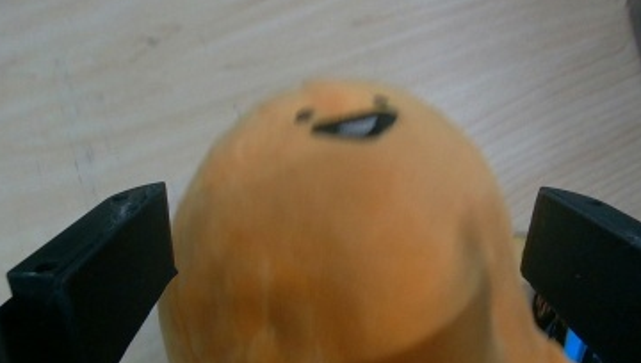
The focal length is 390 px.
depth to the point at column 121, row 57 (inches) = 10
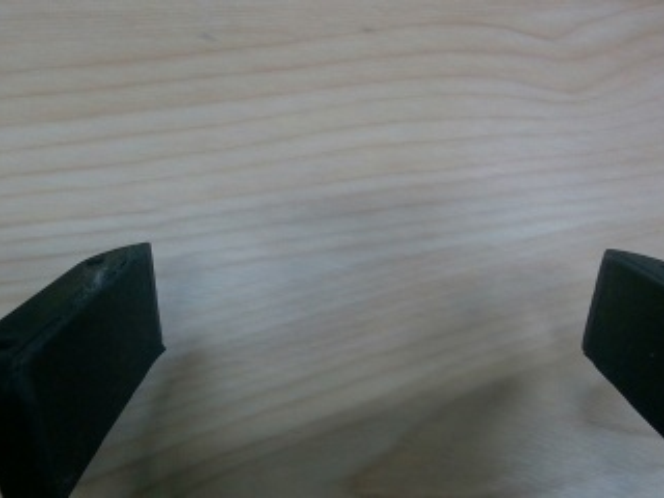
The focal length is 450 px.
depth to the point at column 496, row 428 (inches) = 4
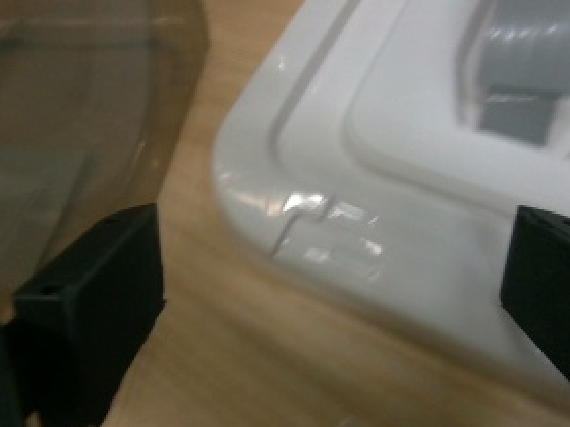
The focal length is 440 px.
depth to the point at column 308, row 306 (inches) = 5
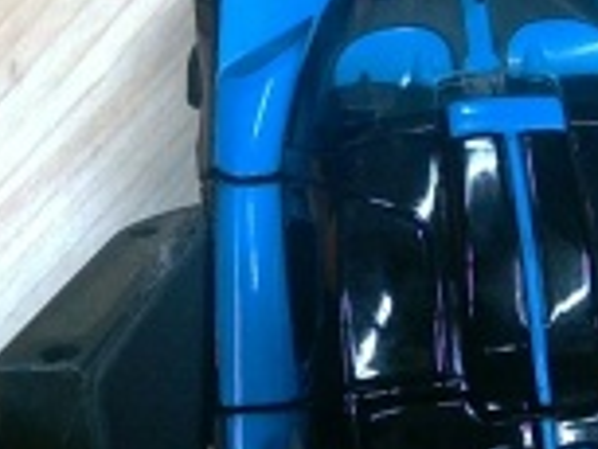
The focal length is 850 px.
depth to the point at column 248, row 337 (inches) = 3
